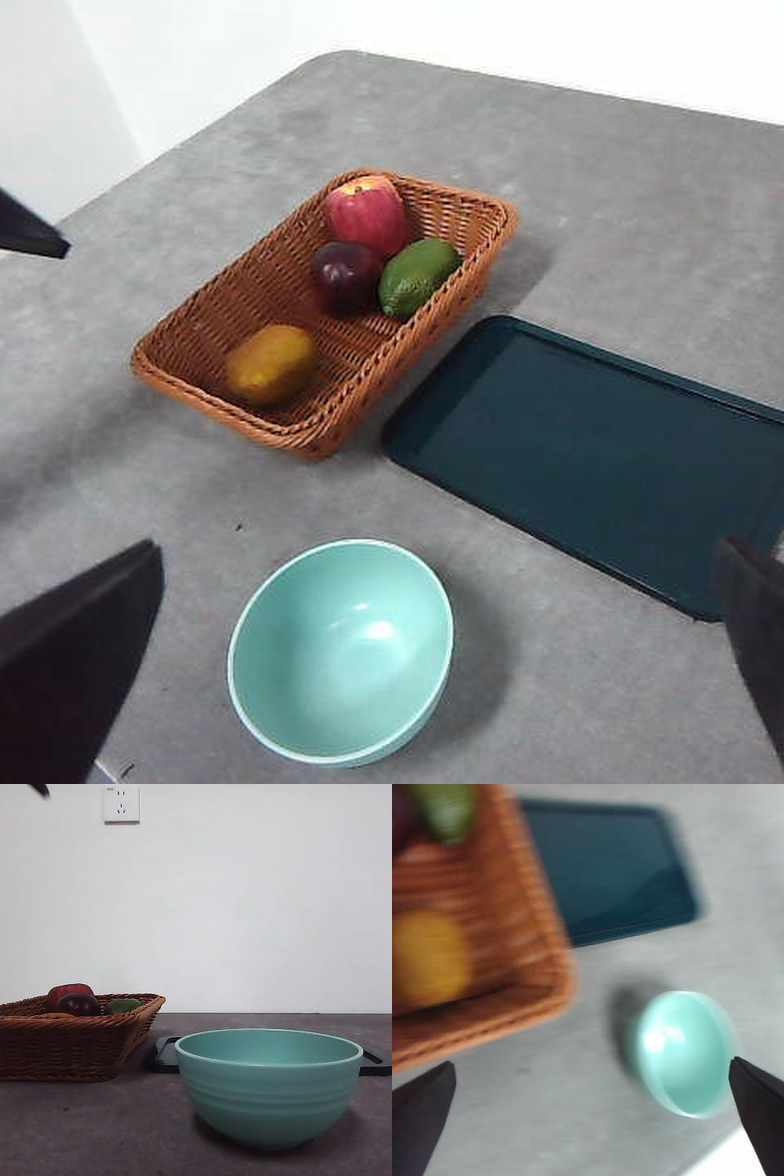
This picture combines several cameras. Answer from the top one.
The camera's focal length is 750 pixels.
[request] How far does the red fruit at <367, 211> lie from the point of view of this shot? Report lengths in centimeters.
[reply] 63.6 cm
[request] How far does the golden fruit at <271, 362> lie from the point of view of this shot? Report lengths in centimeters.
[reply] 55.4 cm
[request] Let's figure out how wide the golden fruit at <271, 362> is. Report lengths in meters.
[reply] 0.074 m
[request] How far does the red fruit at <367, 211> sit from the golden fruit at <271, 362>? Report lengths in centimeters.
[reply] 16.7 cm
